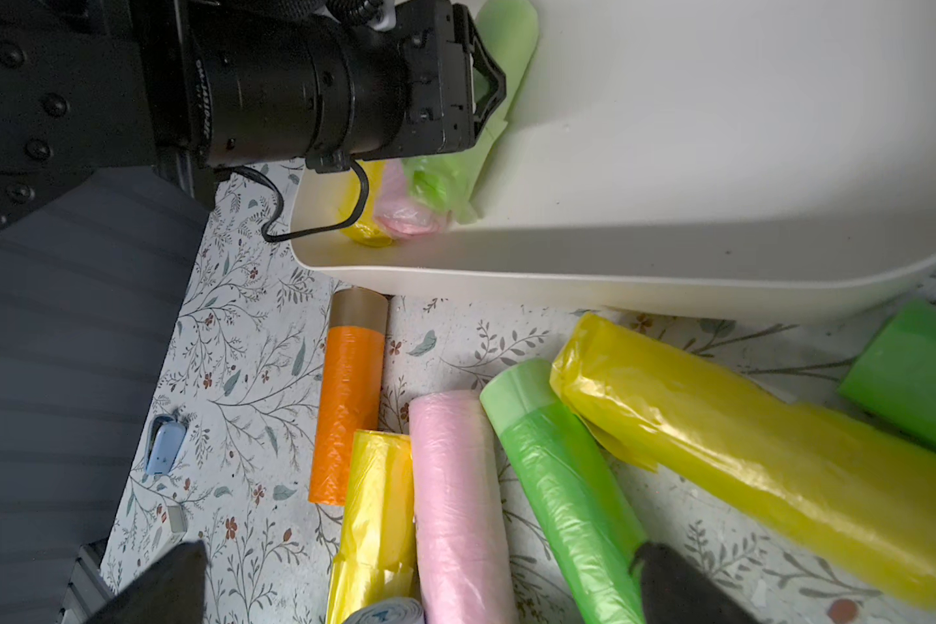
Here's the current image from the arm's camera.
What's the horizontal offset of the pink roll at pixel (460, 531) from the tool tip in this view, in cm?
Right by 1.7 cm.
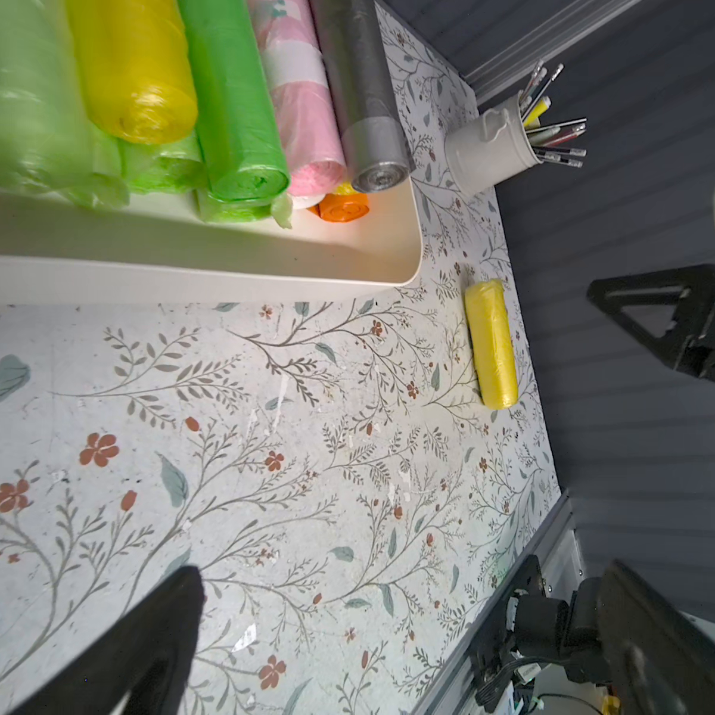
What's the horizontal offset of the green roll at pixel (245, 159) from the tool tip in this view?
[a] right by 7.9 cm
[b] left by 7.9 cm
[b] left by 7.9 cm
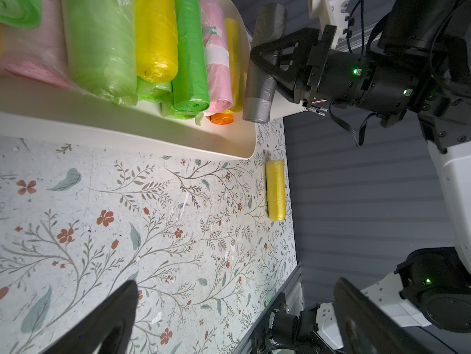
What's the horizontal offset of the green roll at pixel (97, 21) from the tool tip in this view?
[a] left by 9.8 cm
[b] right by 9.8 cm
[a] left by 9.8 cm
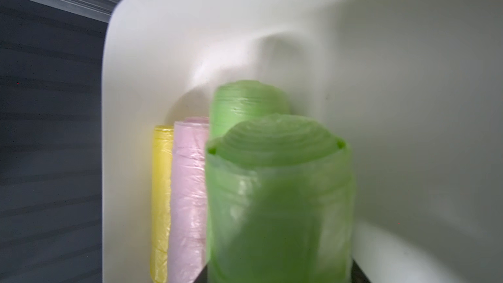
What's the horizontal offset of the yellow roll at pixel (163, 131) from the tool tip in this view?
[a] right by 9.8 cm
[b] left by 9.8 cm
[b] left by 9.8 cm
